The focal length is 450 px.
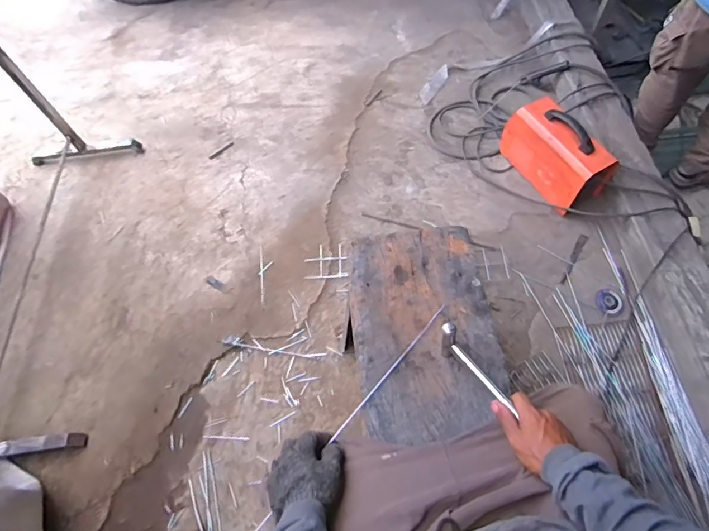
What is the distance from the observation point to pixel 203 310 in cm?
132.5

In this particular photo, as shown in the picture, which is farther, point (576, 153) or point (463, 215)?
point (463, 215)

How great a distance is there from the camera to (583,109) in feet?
4.641

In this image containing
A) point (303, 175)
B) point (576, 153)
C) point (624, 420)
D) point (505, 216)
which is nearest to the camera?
point (624, 420)

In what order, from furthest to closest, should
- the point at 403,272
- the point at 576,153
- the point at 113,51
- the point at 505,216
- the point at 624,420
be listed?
the point at 113,51, the point at 505,216, the point at 576,153, the point at 624,420, the point at 403,272

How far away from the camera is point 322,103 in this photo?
167.1 cm

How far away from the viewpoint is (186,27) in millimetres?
2001

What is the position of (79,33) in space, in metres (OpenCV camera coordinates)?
(-1.194, -1.027, 2.051)

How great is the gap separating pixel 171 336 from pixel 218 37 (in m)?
1.372

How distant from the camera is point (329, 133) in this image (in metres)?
1.606

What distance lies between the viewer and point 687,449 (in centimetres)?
98.4

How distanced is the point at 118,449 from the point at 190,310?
36.6 cm

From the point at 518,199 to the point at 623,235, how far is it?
12.92 inches

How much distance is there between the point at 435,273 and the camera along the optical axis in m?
0.842

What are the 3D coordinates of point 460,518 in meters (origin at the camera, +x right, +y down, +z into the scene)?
(0.136, 0.315, 0.564)

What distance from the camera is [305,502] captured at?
0.585 m

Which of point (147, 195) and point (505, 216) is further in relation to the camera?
point (147, 195)

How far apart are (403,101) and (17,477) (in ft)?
5.068

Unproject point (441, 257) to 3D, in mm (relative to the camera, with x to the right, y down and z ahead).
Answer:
(173, -17, 857)

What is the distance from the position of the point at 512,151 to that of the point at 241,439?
114.9 centimetres

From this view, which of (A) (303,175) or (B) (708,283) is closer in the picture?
(B) (708,283)

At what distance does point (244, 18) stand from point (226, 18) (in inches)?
3.29

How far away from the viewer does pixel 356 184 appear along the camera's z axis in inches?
58.99
